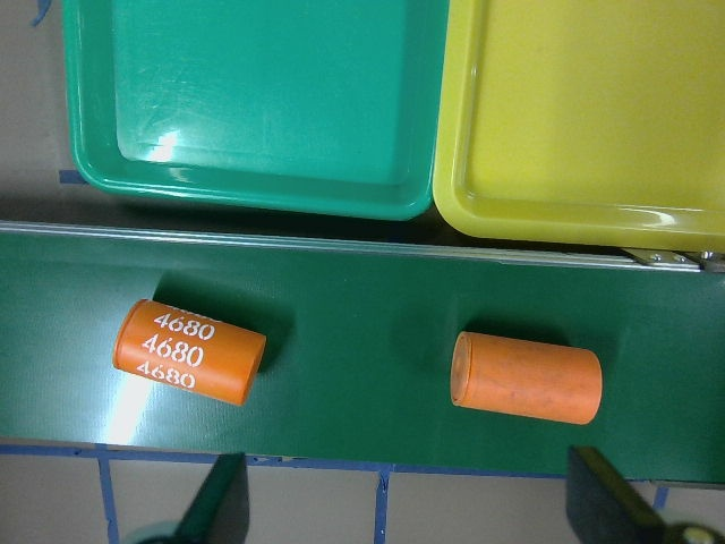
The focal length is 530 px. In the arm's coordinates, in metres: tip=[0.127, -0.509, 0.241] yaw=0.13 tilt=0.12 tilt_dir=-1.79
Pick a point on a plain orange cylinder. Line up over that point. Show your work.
Plain orange cylinder: at (502, 374)
Where the gripper would land: (395, 302)
Offset right in the picture ≈ 0.063 m
Offset up in the picture ≈ -0.037 m
Picture right, in the arm's axes = (cos(yaw), sin(yaw)) = (cos(0.13), sin(0.13)) = (0.992, 0.130)
Picture up, in the arm's axes = (-sin(yaw), cos(yaw)) = (-0.130, 0.992)
Move = offset right * picture right + offset up * picture up = 0.063 * (0.992, 0.130) + (-0.037) * (-0.130, 0.992) = (0.067, -0.029) m
Goal = tip + move = (0.127, -0.509) + (0.067, -0.029) = (0.194, -0.538) m
Distance to move = sqrt(0.067^2 + (-0.029)^2) = 0.073 m
Lined up before moving (within 0.02 m)? 0.073 >= 0.02, so no
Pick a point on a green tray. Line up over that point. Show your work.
Green tray: at (280, 104)
Where the gripper would land: (395, 302)
Offset right in the picture ≈ -0.077 m
Offset up in the picture ≈ 0.126 m
Picture right, in the arm's axes = (cos(yaw), sin(yaw)) = (cos(0.13), sin(0.13)) = (0.992, 0.130)
Picture up, in the arm's axes = (-sin(yaw), cos(yaw)) = (-0.130, 0.992)
Move = offset right * picture right + offset up * picture up = -0.077 * (0.992, 0.130) + 0.126 * (-0.130, 0.992) = (-0.093, 0.115) m
Goal = tip + move = (0.127, -0.509) + (-0.093, 0.115) = (0.034, -0.394) m
Distance to move = sqrt((-0.093)^2 + 0.115^2) = 0.148 m
Lined up before moving (within 0.02 m)? 0.148 >= 0.02, so no
